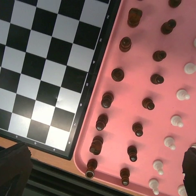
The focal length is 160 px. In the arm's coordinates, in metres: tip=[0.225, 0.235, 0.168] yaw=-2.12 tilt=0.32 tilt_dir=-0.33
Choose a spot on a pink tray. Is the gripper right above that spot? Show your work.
Pink tray: at (136, 87)
Going straight down, the gripper lands at: (115, 105)
Error right in the picture: about 0.032 m
Error up in the picture: about 0.028 m
Picture right, in the arm's axes = (cos(yaw), sin(yaw)) = (cos(-2.12), sin(-2.12)) = (-0.522, -0.853)
Picture up, in the arm's axes = (-sin(yaw), cos(yaw)) = (0.853, -0.522)
Move = error right * picture right + error up * picture up = 0.032 * (-0.522, -0.853) + 0.028 * (0.853, -0.522) = (0.007, -0.042) m
New position = tip + move = (0.225, 0.235) + (0.007, -0.042) = (0.232, 0.193) m
Distance to move = sqrt(0.007^2 + (-0.042)^2) = 0.043 m
Lined up (within 0.02 m)? 0.043 >= 0.02, so no
